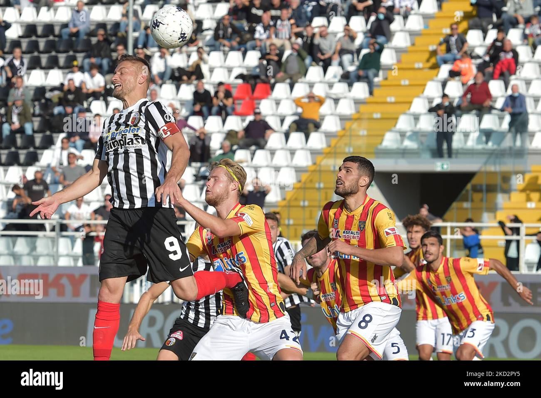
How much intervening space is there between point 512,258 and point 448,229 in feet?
3.31

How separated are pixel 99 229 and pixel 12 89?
7.21m

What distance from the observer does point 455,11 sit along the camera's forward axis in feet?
66.1

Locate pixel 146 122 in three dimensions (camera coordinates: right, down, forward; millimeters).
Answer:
(-910, -558, 6402)

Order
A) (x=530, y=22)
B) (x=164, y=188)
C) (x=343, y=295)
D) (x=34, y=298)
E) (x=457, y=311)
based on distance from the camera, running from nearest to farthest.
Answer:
1. (x=164, y=188)
2. (x=343, y=295)
3. (x=457, y=311)
4. (x=34, y=298)
5. (x=530, y=22)

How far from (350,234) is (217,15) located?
1585 centimetres

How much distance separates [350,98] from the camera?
18.7 m

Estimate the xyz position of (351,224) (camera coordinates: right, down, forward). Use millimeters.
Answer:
(641, 198, 6922)

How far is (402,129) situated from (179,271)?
9.74 m

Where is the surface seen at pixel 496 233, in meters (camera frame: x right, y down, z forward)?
(3.49, 0.53, 13.49)

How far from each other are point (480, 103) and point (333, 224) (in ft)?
33.4

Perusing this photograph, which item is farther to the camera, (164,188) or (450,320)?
(450,320)

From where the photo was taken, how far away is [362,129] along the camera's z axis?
1543 centimetres

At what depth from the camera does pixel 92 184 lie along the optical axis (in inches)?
265

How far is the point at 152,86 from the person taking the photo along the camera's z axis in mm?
20406

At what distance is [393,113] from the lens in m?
15.4

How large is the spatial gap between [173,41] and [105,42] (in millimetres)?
13647

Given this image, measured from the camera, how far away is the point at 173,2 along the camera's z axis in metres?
22.1

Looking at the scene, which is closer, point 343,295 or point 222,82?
point 343,295

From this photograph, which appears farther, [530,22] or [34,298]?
[530,22]

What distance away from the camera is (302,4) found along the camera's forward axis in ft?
66.3

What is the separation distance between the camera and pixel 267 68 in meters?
19.4

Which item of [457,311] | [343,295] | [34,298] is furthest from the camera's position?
[34,298]
